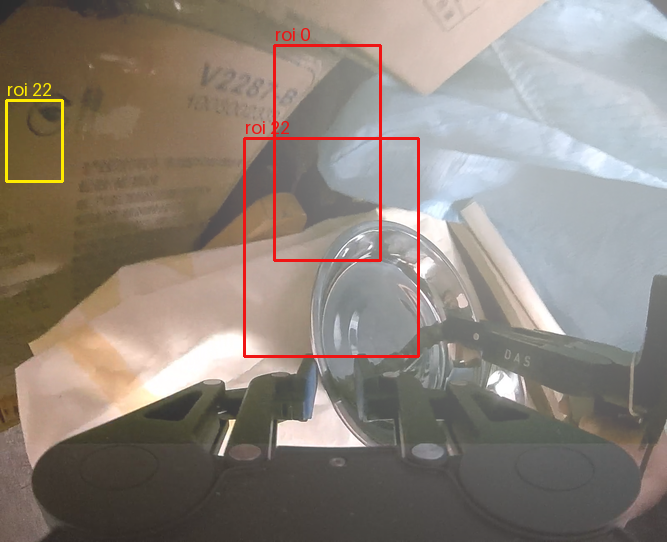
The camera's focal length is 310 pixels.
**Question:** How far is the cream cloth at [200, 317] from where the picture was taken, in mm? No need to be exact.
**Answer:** 132 mm.

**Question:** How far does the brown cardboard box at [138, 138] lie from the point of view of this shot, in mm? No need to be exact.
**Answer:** 82 mm.

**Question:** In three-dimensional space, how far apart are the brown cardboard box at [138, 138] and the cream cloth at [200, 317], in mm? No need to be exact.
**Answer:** 82 mm.

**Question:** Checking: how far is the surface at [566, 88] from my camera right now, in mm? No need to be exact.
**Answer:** 73 mm.

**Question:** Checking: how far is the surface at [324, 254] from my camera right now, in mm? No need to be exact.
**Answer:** 192 mm.

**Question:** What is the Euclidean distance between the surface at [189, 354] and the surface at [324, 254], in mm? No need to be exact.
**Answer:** 101 mm.

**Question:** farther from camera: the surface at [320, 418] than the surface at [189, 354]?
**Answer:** Yes.

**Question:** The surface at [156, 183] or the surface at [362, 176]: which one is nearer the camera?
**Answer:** The surface at [156, 183].

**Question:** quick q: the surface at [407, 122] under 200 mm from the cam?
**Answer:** Yes.

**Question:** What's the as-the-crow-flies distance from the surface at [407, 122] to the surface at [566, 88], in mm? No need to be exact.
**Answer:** 76 mm.

